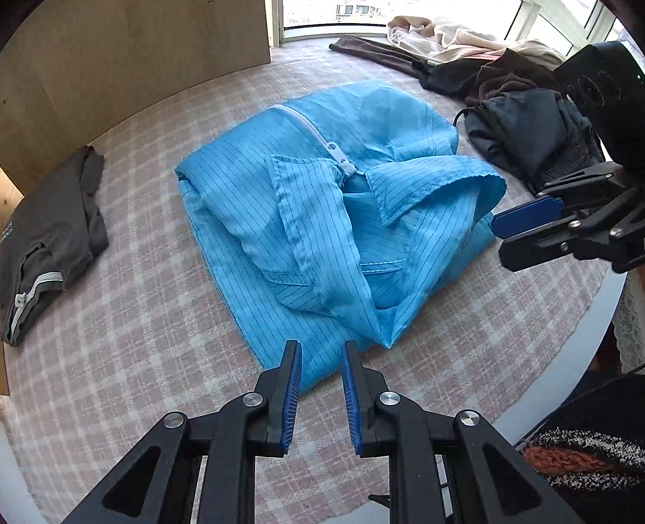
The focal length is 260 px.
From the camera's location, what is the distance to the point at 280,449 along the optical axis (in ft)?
0.197

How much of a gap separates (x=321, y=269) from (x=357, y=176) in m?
0.090

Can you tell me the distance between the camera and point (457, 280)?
9.38 inches

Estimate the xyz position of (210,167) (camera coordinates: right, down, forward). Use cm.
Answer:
(-9.8, -8.5, 20.8)

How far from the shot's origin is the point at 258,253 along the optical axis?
18.6 centimetres

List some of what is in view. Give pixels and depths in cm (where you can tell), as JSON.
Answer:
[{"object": "table", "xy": [134, 331], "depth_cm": 20.0}, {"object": "bright blue jacket", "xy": [326, 228], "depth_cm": 17.6}, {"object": "charcoal grey garment", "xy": [48, 241]}]

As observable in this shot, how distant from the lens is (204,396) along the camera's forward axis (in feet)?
0.611

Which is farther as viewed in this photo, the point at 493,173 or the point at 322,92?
the point at 322,92

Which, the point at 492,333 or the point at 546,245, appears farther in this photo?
the point at 492,333

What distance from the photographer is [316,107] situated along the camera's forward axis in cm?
23.4

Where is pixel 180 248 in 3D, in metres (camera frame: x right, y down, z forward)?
(-0.140, -0.015, 0.233)

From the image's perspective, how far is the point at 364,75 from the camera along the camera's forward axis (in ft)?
1.215

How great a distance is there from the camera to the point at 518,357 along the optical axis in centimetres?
21.2

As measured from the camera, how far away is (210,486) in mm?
39

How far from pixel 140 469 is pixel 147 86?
50.6 centimetres

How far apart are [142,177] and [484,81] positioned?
1.778ft

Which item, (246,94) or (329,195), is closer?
(329,195)

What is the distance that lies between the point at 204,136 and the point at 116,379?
30.4 cm
